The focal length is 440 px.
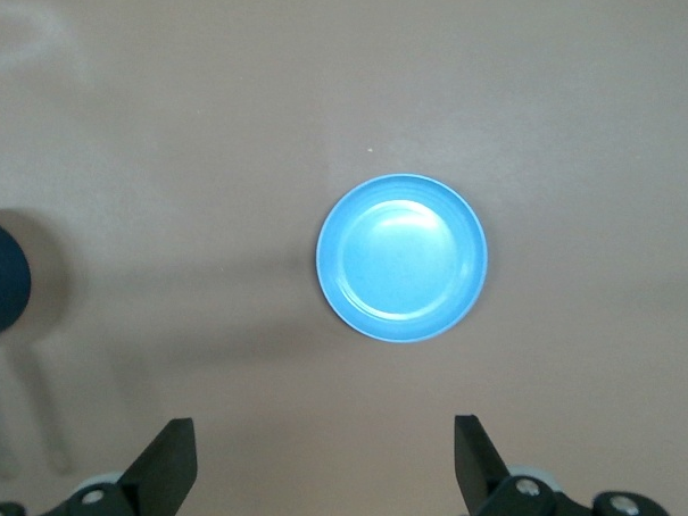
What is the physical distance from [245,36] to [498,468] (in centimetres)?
53.2

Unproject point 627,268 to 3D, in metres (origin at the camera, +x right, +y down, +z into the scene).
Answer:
(0.343, 0.013, 0.521)

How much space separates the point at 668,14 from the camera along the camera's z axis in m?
0.488

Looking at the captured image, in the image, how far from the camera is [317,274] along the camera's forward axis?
54.2 centimetres

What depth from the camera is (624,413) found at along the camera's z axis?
0.540 metres

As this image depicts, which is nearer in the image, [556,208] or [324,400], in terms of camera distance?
[556,208]

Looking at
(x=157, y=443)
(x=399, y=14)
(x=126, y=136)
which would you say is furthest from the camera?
(x=126, y=136)

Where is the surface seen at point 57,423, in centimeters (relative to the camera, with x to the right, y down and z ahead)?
(-37.8, 21.9, 58.2)

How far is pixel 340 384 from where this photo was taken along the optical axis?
55.6 centimetres

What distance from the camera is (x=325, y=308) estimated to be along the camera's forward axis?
545 millimetres

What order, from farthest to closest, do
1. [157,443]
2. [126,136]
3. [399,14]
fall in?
[126,136], [399,14], [157,443]

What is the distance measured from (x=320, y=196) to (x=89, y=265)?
30.4 cm

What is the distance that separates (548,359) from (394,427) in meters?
0.212

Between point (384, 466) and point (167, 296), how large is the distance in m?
0.354

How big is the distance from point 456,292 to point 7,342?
0.577 m

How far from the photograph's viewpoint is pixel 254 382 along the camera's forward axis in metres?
0.561

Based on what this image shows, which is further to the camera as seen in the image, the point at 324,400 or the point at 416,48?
the point at 324,400

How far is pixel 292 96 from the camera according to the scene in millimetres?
519

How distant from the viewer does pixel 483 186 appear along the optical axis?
1.706 feet

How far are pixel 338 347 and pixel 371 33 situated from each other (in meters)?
0.375

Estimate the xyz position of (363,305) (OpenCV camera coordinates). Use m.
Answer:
(0.024, 0.057, 0.534)

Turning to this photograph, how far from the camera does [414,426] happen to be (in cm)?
55.7
